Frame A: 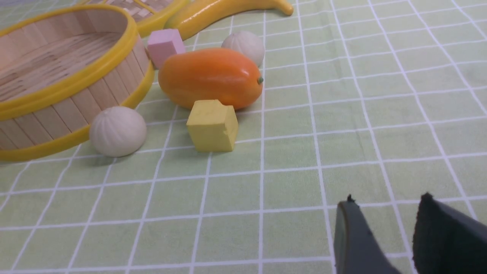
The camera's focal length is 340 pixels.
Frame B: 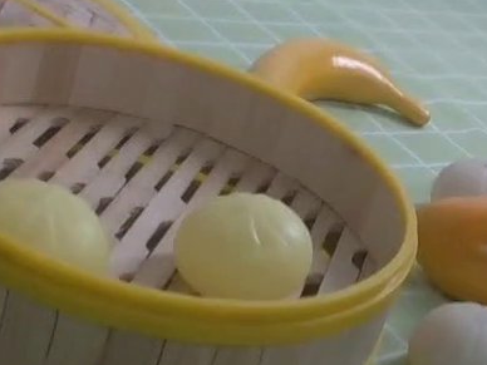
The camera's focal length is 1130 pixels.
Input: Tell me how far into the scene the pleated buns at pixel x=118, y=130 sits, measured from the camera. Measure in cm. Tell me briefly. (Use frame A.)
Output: I'd say 31.6 cm.
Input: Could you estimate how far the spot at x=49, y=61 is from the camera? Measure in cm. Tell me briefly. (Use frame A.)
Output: 45.9 cm from the camera.
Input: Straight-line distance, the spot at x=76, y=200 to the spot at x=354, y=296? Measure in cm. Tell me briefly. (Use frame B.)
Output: About 10.9 cm, straight-line.
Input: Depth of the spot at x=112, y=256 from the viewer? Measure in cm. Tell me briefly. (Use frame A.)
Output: Looks like 25.6 cm.
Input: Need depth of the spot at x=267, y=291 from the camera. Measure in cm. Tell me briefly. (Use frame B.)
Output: Approximately 43.5 cm.
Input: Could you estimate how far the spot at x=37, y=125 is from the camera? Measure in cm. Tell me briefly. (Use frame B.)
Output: The camera is 53.3 cm from the spot at x=37, y=125.
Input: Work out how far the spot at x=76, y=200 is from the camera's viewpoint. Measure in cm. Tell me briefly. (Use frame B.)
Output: Maybe 42.5 cm.
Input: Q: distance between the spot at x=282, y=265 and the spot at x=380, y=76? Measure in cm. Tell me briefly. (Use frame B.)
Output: Looks like 31.6 cm.
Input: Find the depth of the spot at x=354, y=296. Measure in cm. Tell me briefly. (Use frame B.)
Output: Roughly 41.0 cm.
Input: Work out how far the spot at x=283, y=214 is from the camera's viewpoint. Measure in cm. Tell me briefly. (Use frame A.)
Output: Roughly 25.0 cm.
